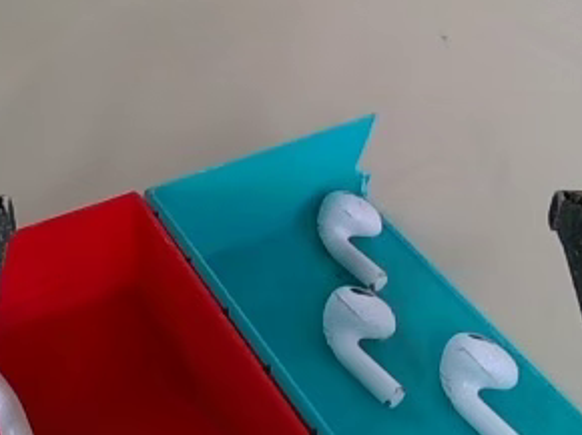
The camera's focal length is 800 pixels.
- Would you say pixel (33, 125) lies more than 410 millimetres from where the camera is? Write 1 for yes and 0 for no.
- 0
- Does pixel (438, 135) lie beyond 200 millimetres of the camera? Write 1 for yes and 0 for no.
- 1
- Need to know how much deeper pixel (476, 161) is than pixel (199, 207). Roughly is fine. Don't use digits.
- Sixty-two millimetres
- How far away does pixel (187, 215) sit from the point where this was shot? Roughly is fine. Don't use digits.
- Two hundred six millimetres
- Depth estimate for pixel (269, 175), please. Roughly is fine. Don't use digits.
- Two hundred seventeen millimetres
